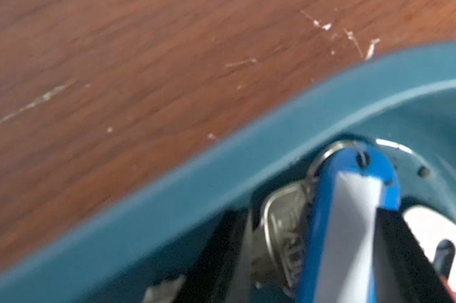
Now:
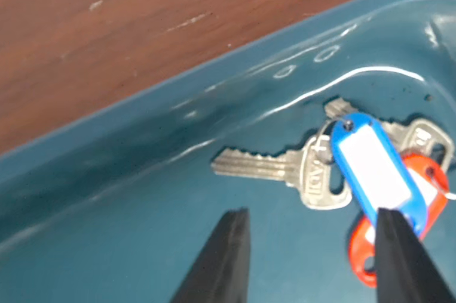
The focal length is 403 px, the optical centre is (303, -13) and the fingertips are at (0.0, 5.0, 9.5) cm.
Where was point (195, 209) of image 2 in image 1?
out of view
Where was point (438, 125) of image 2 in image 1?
[440, 212]
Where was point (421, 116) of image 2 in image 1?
[415, 202]
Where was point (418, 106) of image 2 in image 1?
[410, 186]
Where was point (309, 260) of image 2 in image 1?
out of view
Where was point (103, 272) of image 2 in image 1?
out of view
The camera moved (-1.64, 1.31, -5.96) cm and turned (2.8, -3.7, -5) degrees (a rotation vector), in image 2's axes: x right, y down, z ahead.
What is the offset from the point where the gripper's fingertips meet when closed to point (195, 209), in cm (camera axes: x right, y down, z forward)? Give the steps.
Same point in image 1: out of view, so can't triangulate
Depth ≈ 14.4 cm
Right of the camera ≈ -3.9 cm
Down from the camera ≈ 7.4 cm
From the fingertips = (right, down, depth) − fingertips = (-3.9, 7.4, 14.4) − (0.0, 5.0, 9.5) = (-3.9, 2.4, 4.9) cm
Between the fingers? no
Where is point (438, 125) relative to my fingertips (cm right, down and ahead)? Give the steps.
Same point in image 1: (440, 212)
Lens distortion: small
Corrected for the turn = (440, 212) rotated by (-2.8, 3.7, 5) degrees = (452, 257)
Shift in y = 257 − 125 = 132 px
Pixels from centre = 257 − (-13) = 270 px
Depth = (focal length × move down − pixels from centre × move ahead) / shift = (403 × 1.31 − 270 × (-5.96)) / 132 = (527.93 − (-1609.2)) / 132 = 2137.13 / 132 = 16.2 cm
Right of the camera ≈ 5.4 cm
Down from the camera ≈ 5.2 cm
From the fingertips = (right, down, depth) − fingertips = (5.4, 5.2, 16.2) − (0.0, 5.0, 9.5) = (5.4, 0.2, 6.7) cm
Between the fingers? no
